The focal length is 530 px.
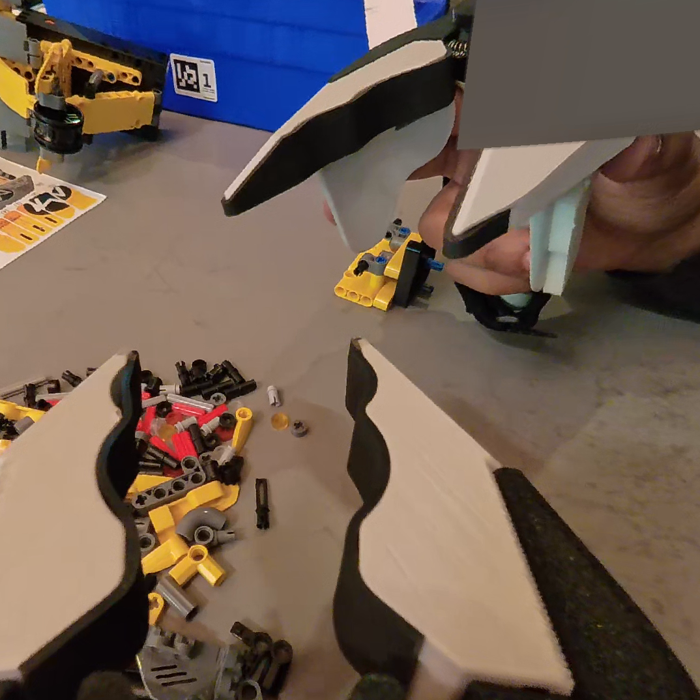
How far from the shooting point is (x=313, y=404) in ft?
0.824

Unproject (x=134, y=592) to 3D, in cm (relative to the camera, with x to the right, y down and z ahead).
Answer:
(-2.9, 3.3, 6.4)

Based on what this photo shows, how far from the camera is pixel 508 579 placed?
7.5 cm

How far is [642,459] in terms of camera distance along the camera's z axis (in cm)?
25.4

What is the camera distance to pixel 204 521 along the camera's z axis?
19.1 cm

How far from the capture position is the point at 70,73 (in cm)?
36.2

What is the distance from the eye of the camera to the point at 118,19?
41.5 cm

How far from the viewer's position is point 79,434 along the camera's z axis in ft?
0.297

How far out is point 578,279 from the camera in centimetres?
34.9

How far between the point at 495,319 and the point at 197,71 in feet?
1.061

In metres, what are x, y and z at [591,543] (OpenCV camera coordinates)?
(0.090, 0.078, 0.220)

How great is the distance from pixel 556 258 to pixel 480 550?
11.0 cm

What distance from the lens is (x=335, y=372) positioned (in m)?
0.268

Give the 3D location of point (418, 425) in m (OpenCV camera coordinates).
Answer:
(0.012, 0.016, 0.107)
